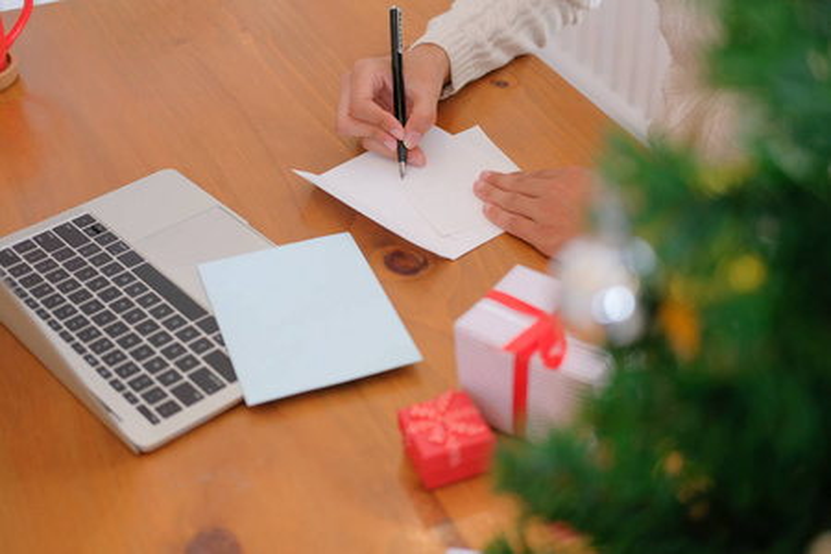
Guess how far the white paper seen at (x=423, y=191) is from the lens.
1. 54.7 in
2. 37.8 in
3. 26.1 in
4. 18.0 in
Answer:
1
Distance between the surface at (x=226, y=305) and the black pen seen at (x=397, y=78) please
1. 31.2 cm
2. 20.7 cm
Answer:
1
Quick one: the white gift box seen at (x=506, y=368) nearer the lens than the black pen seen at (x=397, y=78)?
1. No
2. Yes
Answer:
2
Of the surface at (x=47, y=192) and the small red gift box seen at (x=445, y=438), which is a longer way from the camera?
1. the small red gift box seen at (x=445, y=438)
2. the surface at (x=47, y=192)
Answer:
2
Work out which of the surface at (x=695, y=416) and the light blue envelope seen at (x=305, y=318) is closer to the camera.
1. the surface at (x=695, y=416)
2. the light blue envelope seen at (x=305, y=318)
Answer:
1
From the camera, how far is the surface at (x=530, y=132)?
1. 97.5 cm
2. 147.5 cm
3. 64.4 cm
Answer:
2
